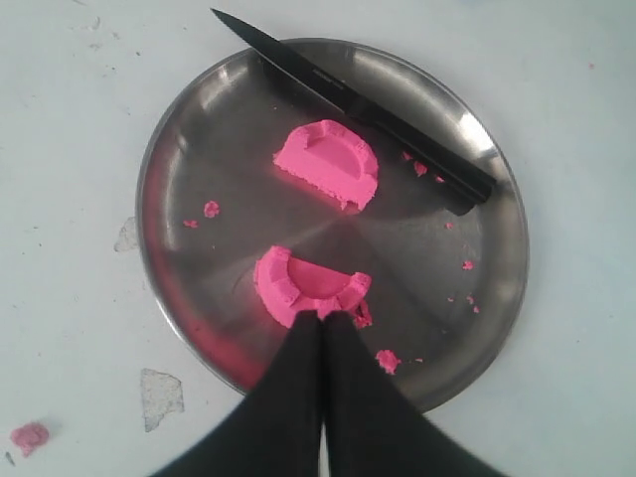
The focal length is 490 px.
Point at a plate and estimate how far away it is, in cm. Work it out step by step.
Pixel: (215, 141)
Endpoints: (137, 199), (526, 242)
Apparent span = sqrt((526 - 137)^2 + (242 - 199)^2) = 391 px
Real span ≈ 26.9 cm
Distance from the camera = focal length * real span / apparent span = 490 * 26.9 / 391 = 33.7 cm
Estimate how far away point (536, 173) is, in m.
0.404
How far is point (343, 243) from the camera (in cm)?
32.6
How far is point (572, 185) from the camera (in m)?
0.410
